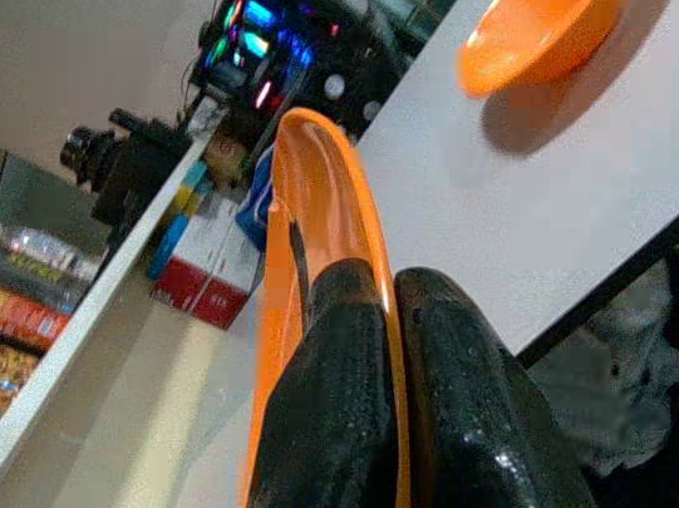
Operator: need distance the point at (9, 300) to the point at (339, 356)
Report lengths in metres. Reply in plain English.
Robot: A straight line from the point at (9, 300) to the point at (339, 356) would be 1.027 m long.
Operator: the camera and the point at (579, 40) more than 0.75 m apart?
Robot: nope
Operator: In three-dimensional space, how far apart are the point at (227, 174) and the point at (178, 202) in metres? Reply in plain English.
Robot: The actual distance between the point at (227, 174) and the point at (178, 202) is close to 0.214 m.
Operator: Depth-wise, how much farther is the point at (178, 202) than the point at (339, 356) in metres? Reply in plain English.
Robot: The distance from the camera to the point at (178, 202) exceeds that to the point at (339, 356) by 0.975 m.
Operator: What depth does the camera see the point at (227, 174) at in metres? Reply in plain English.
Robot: Relative to the camera, the point at (227, 174) sits at a depth of 1.228 m.
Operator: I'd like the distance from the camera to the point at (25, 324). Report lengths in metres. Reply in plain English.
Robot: The distance between the lens and the point at (25, 324) is 0.905 m.
